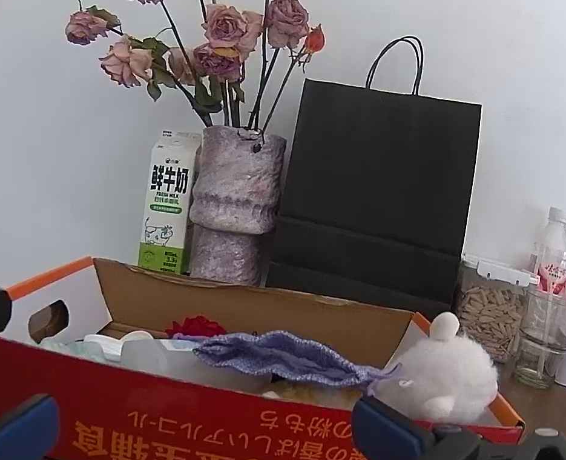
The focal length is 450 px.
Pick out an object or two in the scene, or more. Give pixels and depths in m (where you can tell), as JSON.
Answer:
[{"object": "glass", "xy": [537, 345]}, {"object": "white plush toy", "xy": [442, 368], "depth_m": 0.198}, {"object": "purple knitted pouch", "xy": [278, 350], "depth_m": 0.216}]

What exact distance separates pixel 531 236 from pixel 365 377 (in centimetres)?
55.8

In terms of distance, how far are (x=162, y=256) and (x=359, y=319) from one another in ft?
1.240

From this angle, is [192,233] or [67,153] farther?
[67,153]

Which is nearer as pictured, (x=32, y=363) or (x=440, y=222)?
(x=32, y=363)

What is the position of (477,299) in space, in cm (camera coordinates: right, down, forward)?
(26.2, 8.3, 55.5)

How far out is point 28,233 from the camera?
894mm

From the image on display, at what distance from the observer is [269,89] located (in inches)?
27.21

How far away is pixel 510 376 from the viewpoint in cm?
50.6

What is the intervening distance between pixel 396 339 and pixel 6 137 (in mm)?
952

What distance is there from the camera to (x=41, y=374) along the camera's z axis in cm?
19.2

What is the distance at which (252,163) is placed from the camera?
62.7 centimetres

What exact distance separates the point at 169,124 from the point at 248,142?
0.236m

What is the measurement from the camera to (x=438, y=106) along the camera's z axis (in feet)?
1.847

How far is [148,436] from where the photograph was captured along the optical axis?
19.6 centimetres

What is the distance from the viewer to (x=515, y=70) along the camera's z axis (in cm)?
62.2

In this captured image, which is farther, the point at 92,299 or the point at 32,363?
the point at 92,299

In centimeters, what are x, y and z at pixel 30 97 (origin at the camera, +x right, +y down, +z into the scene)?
(-55.3, -32.0, 87.7)
